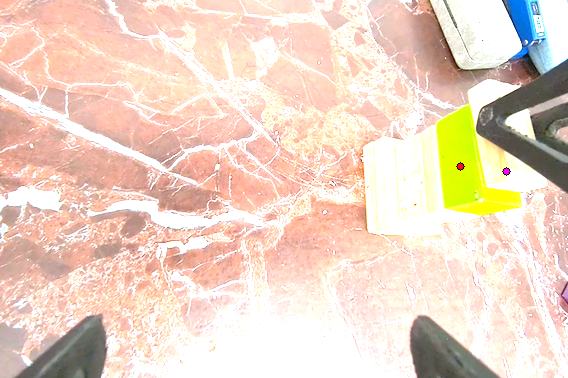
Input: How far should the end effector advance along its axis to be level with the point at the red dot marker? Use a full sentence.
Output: The approach depth from the fingertips to the point at the red dot marker is about 10.9 centimetres.
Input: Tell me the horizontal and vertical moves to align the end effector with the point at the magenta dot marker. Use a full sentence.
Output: Aiming the tool tip at the point at the magenta dot marker without moving forward requires 13.8 centimetres to the right and 1.0 centimetres up.
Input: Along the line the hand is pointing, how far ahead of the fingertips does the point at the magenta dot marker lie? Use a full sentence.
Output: Ignoring sideways offset, the point at the magenta dot marker is ahead of the fingertips along the approach axis by 8.4 centimetres.
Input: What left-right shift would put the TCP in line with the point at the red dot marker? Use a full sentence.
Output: The sideways correction needed to align the end effector with the point at the red dot marker is 13.0 centimetres to the right.
